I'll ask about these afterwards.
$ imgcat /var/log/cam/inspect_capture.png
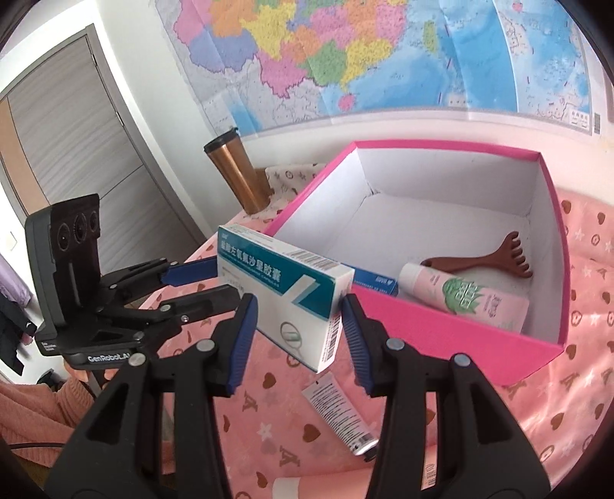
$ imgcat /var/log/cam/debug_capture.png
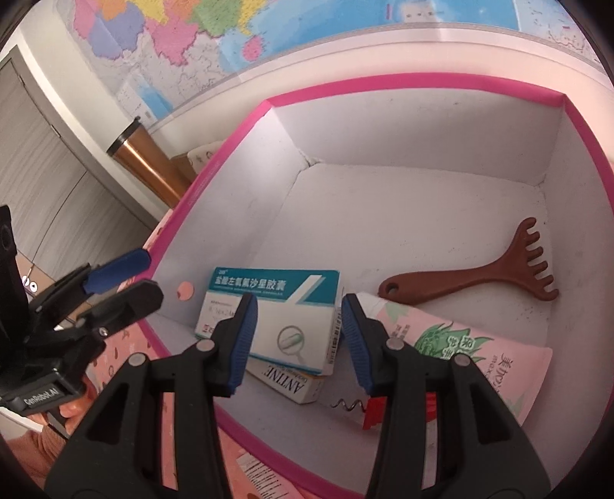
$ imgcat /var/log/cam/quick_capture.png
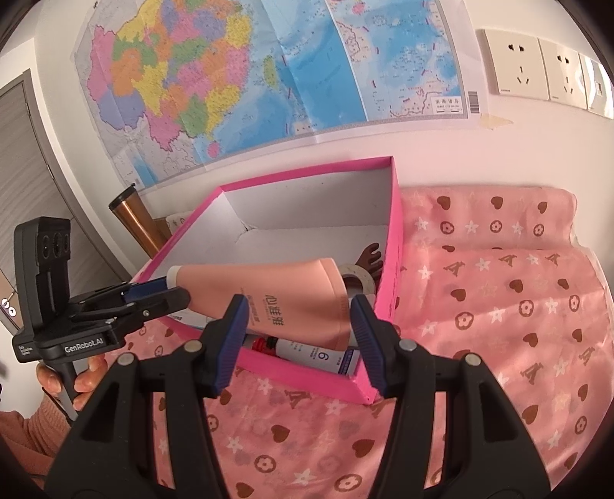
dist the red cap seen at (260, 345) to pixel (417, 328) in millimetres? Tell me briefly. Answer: 171 mm
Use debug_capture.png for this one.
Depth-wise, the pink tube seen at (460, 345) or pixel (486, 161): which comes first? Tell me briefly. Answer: The pink tube seen at (460, 345) is closest.
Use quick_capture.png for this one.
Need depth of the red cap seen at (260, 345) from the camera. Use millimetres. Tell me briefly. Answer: Around 250 mm.
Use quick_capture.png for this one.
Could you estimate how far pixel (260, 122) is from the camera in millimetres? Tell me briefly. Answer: About 330 mm from the camera.
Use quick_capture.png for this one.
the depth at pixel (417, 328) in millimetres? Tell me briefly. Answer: It's about 207 mm away.
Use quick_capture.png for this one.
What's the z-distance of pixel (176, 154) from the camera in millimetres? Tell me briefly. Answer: Around 452 mm.
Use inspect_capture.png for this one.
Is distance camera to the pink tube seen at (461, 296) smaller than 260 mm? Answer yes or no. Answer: Yes.
